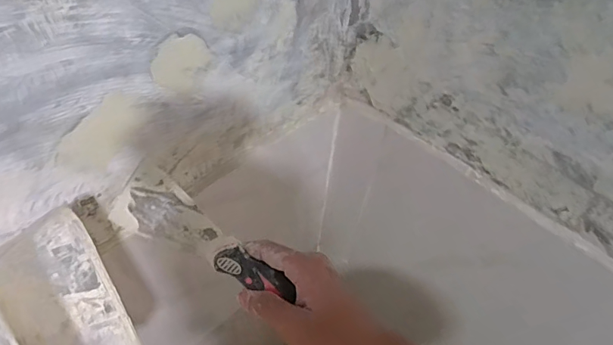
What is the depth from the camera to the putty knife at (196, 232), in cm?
36.1
